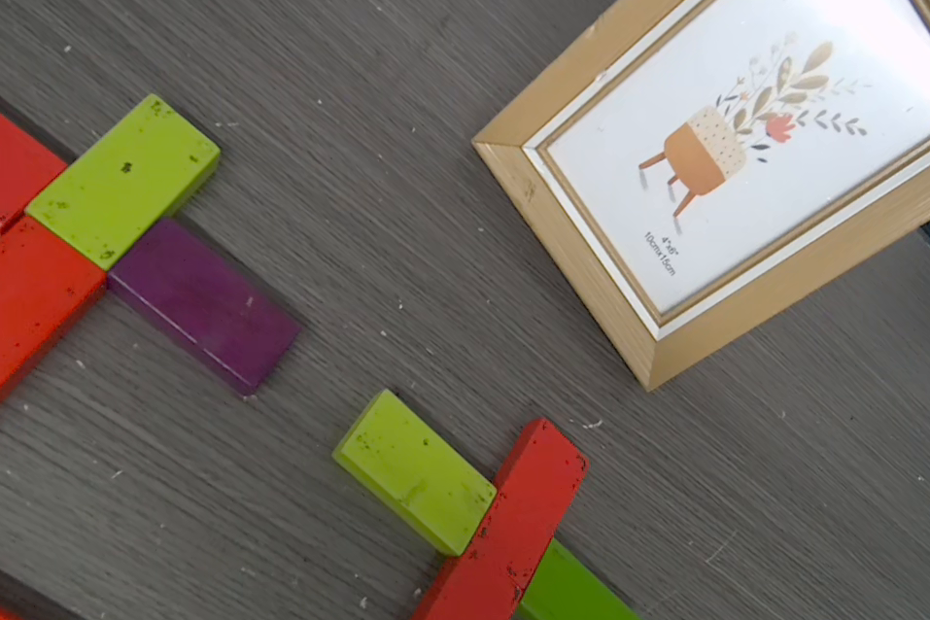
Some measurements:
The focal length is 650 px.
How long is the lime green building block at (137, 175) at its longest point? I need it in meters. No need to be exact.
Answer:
0.06 m
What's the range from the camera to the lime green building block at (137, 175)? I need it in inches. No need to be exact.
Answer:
9 in
